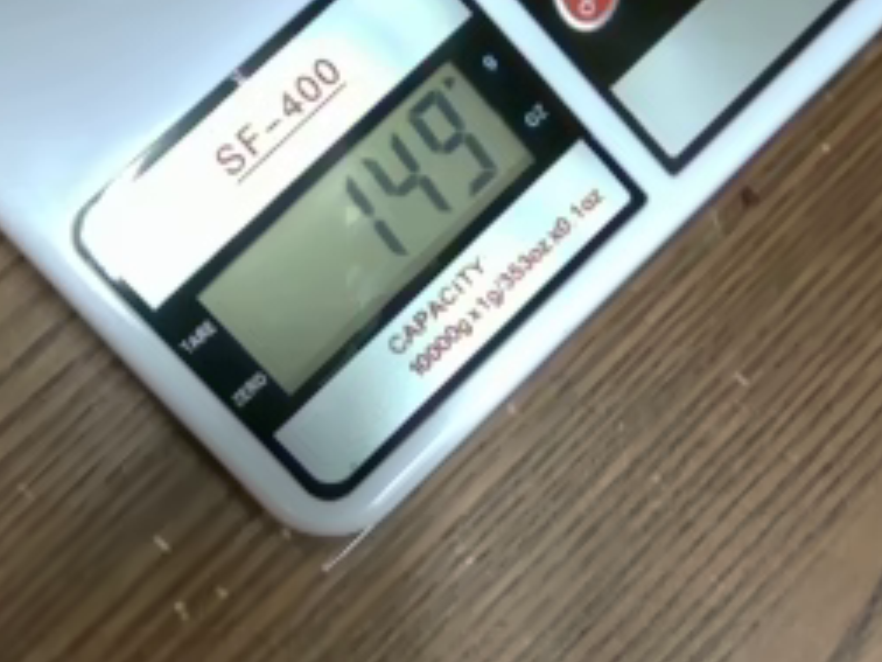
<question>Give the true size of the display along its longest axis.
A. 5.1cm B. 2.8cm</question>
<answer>A</answer>
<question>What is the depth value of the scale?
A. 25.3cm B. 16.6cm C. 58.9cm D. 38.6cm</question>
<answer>B</answer>
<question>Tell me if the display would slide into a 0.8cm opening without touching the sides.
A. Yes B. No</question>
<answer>B</answer>
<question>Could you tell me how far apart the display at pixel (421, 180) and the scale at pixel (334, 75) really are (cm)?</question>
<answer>2.0cm</answer>
